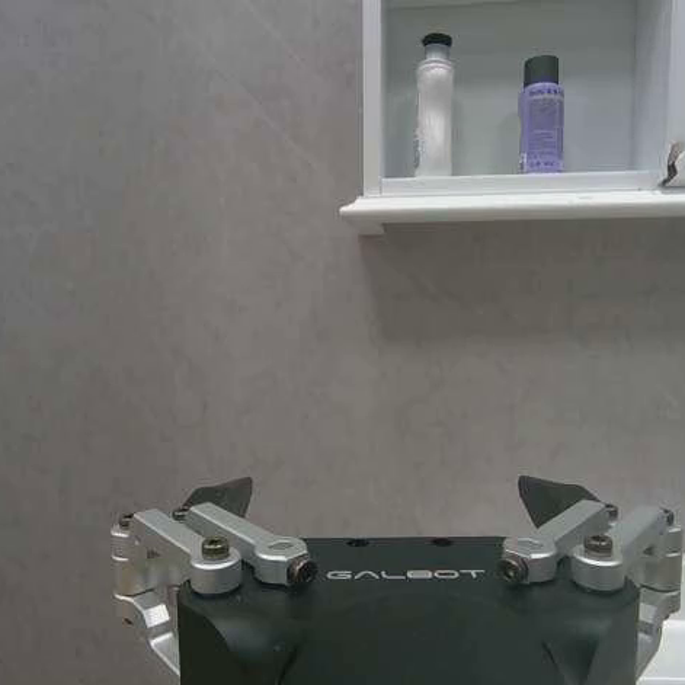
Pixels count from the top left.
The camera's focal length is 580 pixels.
<question>wondering how long the white bottle @ <435, 106> is
A) 14 centimetres
B) 30 centimetres</question>
<answer>A</answer>
<question>I'd like to know the width of the white bottle @ <435, 106>.
A) 2 centimetres
B) 1 centimetre
C) 3 centimetres</question>
<answer>C</answer>
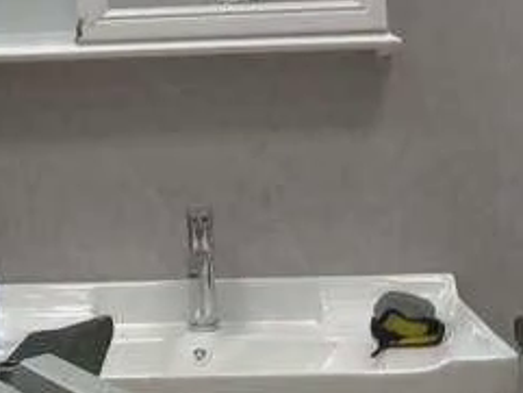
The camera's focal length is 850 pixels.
<question>I'd like to know the width of the dark towel @ <409, 318>.
A) 6 centimetres
B) 9 centimetres</question>
<answer>B</answer>
